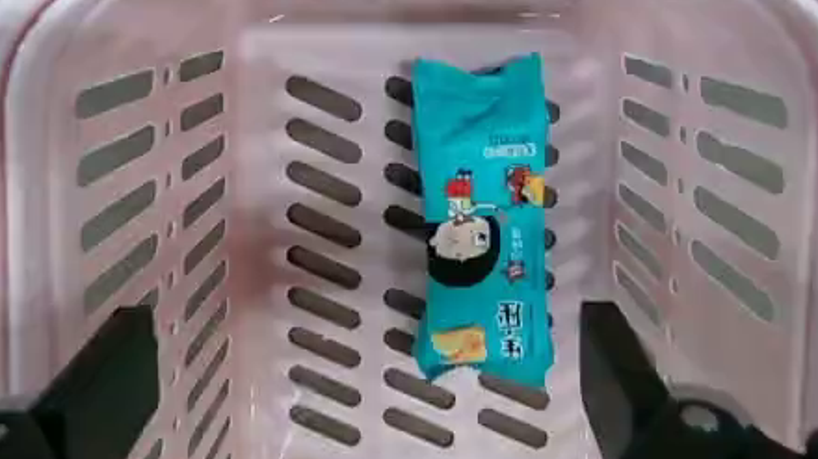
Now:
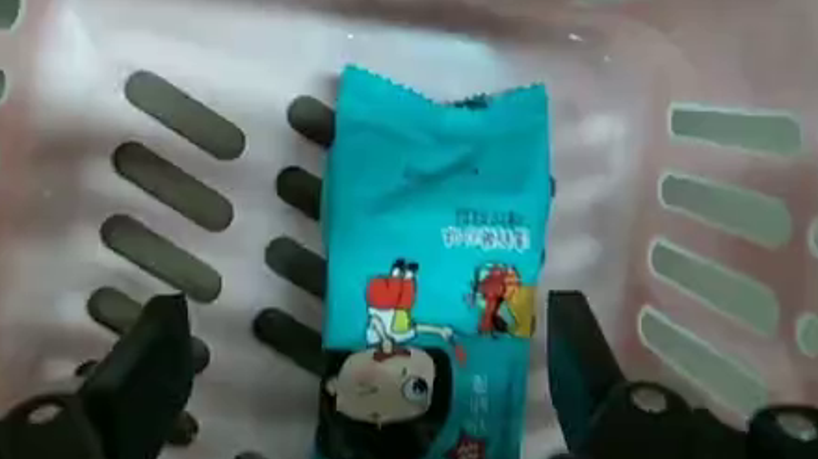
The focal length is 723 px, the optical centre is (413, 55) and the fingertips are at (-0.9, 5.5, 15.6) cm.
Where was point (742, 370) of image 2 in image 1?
[659, 210]
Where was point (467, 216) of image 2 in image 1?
[497, 139]
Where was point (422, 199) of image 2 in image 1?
[470, 133]
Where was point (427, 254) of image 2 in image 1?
[476, 164]
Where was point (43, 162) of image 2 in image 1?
[248, 136]
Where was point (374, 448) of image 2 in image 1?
[460, 272]
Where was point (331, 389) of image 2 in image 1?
[432, 243]
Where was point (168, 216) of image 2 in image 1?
[322, 158]
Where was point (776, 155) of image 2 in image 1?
[665, 88]
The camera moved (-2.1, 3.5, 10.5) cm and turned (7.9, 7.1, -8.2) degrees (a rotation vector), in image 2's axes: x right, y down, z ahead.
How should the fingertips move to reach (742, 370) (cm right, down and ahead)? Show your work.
Match in image 1: (659, 210)
Lens distortion: small
With the camera's turn undone = (659, 210) rotated by (-7.9, -7.1, 8.2) degrees = (539, 339)
Shift in x = 539 - 742 = -203 px
Pixels from centre = 539 - 413 = 126 px
Depth = (focal length · move right - pixels from centre · move ahead) / shift = (723 · (-2.1) - 126 · 10.5) / (-203) = (-1518.3 - 1323) / (-203) = -2841.3 / (-203) = 14.0 cm
Right of the camera = (x - centre x) · depth / focal length = (742 - 413) · 14.0 / 723 = 6.4 cm
Down from the camera = (y - centre y) · depth / focal length = (370 - 55) · 14.0 / 723 = 6.1 cm
Offset = (right, down, depth) - fingertips = (6.4, 6.1, 14.0) - (-0.9, 5.5, 15.6) = (7.3, 0.6, -1.6) cm
If I closed now, would that point be between the fingertips? no
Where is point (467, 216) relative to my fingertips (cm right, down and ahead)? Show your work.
Match in image 1: (497, 139)
Lens distortion: small
With the camera's turn undone = (497, 139) rotated by (-7.9, -7.1, 8.2) degrees = (388, 246)
Shift in x = 388 - 467 = -79 px
Pixels from centre = 388 - 413 = -25 px
Depth = (focal length · move right - pixels from centre · move ahead) / shift = (723 · (-2.1) - (-25) · 10.5) / (-79) = (-1518.3 - (-262.5)) / (-79) = -1255.8 / (-79) = 15.9 cm
Right of the camera = (x - centre x) · depth / focal length = (467 - 413) · 15.9 / 723 = 1.2 cm
Down from the camera = (y - centre y) · depth / focal length = (216 - 55) · 15.9 / 723 = 3.5 cm
Offset = (right, down, depth) - fingertips = (1.2, 3.5, 15.9) - (-0.9, 5.5, 15.6) = (2.1, -2.0, 0.3) cm
If I closed now, would that point be between the fingertips? no
